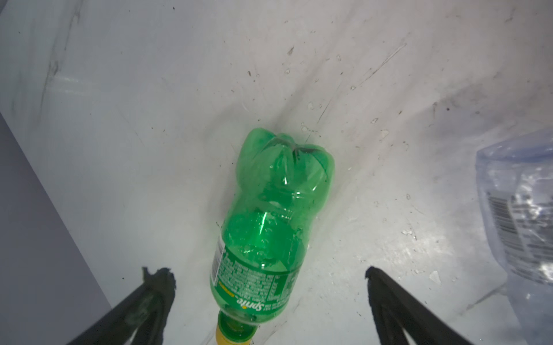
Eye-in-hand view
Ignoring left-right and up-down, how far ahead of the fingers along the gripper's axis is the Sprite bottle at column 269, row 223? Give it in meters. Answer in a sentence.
Along where the gripper points, the separation between its tips and the Sprite bottle at column 269, row 223 is 0.028 m.

